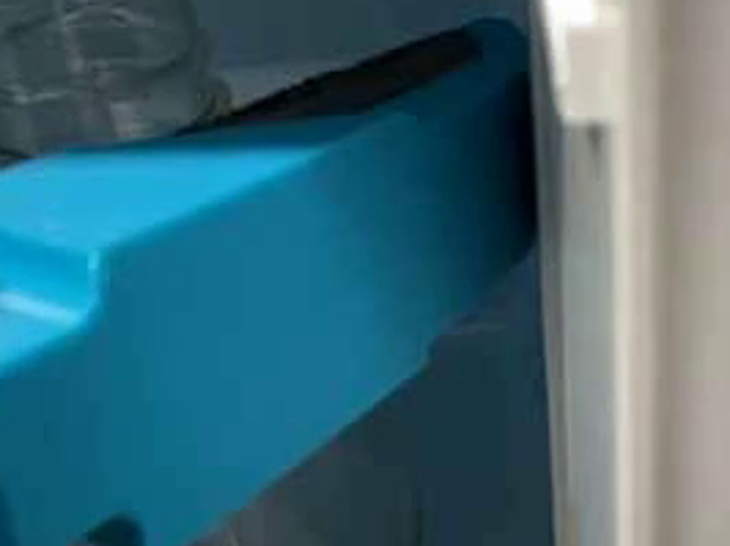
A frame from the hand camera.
[INFO] the spot at pixel 89,80 depth (cm): 18.1
[INFO] the spot at pixel 152,91 depth (cm): 18.4
[INFO] depth of the spot at pixel 640,138 (cm): 6.5
[INFO] the spot at pixel 632,476 observed depth (cm): 7.7
